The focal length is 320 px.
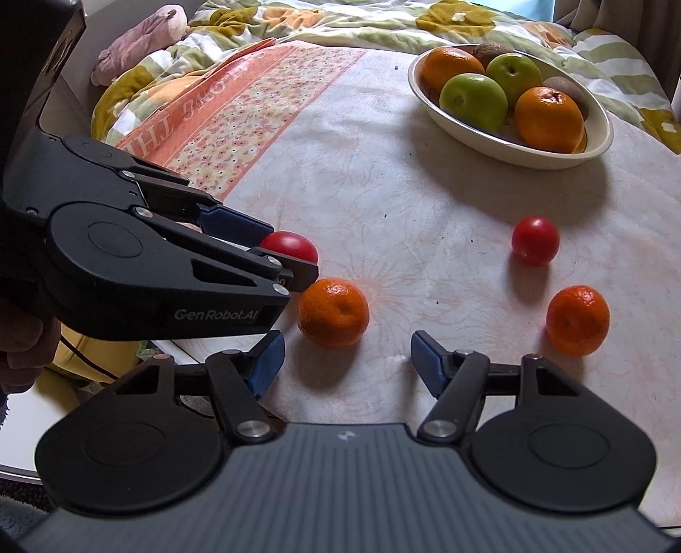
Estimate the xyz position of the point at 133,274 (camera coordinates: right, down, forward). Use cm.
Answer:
(-5.1, 0.3, 6.5)

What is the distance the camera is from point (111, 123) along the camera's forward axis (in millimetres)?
709

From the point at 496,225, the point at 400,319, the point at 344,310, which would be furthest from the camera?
the point at 496,225

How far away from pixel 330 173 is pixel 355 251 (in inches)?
2.96

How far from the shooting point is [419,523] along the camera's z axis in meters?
0.03

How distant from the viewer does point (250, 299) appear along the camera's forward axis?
0.323ft

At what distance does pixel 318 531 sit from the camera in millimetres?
33

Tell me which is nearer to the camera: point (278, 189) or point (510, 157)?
point (510, 157)

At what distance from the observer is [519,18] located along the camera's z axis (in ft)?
2.65

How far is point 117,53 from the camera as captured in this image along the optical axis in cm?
71.8

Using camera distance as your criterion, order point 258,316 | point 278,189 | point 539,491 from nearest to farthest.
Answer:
point 539,491 → point 258,316 → point 278,189

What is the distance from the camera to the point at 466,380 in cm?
7.8

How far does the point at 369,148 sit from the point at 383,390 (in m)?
0.19

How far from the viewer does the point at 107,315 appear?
0.06m

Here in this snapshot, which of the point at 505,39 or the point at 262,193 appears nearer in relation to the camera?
the point at 262,193

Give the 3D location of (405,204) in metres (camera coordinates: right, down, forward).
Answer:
(0.043, -0.041, 0.217)

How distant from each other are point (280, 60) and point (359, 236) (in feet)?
1.08

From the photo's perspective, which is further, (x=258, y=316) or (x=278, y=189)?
(x=278, y=189)

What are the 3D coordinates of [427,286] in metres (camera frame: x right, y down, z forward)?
(0.049, 0.013, 0.185)

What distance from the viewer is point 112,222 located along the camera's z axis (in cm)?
7.5

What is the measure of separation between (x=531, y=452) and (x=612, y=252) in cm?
21.2

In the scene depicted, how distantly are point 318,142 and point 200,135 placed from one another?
0.15 meters

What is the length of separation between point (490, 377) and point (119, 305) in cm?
10.5
